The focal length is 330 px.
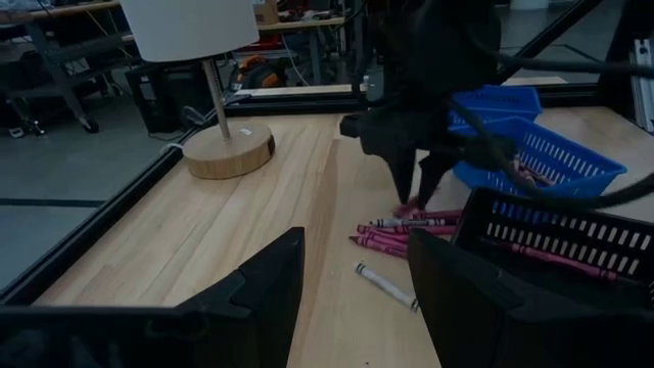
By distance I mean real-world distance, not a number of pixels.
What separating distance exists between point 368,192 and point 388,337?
0.656 feet

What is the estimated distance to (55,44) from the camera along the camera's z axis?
3.022 metres

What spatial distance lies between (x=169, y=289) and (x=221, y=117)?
28.1cm

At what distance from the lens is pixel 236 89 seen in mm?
2128

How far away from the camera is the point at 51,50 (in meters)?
2.828

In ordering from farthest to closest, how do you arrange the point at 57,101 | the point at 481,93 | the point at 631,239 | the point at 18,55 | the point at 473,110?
the point at 57,101, the point at 18,55, the point at 481,93, the point at 473,110, the point at 631,239

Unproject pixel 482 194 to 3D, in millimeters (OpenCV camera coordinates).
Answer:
(148, 8, 317)

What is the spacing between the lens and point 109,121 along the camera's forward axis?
3318mm

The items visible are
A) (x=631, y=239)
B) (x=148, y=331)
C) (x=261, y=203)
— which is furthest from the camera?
(x=261, y=203)

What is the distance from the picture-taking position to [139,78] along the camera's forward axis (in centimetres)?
275.6

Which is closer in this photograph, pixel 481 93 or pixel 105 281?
pixel 105 281

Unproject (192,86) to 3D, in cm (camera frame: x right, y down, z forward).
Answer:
(-111.4, -82.0, 268.9)

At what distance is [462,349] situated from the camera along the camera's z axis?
0.073 metres

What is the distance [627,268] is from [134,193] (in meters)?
0.546

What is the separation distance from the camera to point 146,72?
107.74 inches

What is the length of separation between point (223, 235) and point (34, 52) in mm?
3882

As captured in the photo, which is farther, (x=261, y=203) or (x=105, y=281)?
(x=261, y=203)

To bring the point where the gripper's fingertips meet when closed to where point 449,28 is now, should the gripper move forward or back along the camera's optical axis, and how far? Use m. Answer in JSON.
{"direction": "forward", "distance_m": 0.116}

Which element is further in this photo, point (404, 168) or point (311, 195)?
point (311, 195)

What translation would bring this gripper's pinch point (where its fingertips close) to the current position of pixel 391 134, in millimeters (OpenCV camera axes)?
(45, -65, 179)

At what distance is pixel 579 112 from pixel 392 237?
1.517 feet

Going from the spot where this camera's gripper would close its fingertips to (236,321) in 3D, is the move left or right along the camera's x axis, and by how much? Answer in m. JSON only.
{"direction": "left", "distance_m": 0.024}

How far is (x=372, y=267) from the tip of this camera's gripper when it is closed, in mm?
218

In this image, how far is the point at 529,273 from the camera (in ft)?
0.962

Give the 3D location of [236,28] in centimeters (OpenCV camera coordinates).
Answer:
(-11.3, -19.4, 40.2)

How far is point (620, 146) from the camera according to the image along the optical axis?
18.15 inches

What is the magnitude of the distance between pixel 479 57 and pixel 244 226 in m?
0.290
